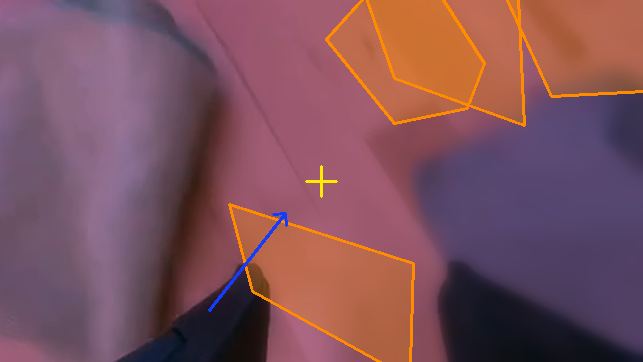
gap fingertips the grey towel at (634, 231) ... 15.9 cm
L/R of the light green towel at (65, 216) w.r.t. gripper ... Left
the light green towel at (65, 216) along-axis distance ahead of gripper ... 14.7 cm
